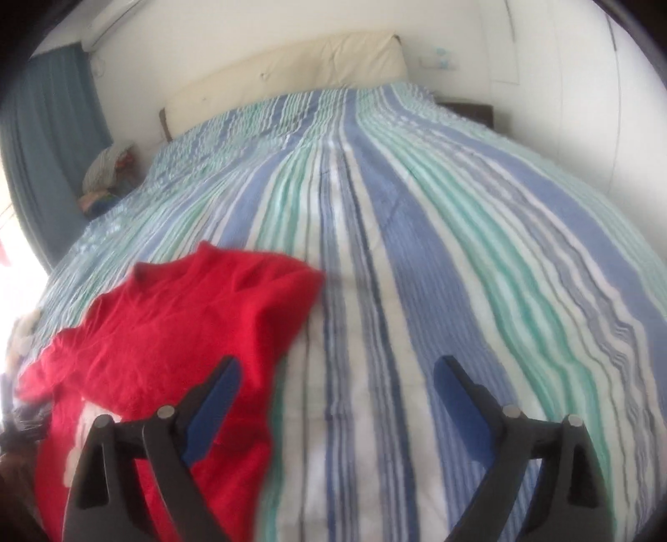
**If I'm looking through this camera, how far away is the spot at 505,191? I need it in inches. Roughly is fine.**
approx. 9 in

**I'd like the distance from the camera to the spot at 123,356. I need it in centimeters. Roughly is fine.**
approx. 19 cm

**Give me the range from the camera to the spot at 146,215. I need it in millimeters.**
approx. 548 mm

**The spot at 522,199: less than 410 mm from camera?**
yes

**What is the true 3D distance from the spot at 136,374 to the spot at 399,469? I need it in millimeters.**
approx. 220 mm

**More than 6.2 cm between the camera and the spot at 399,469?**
yes

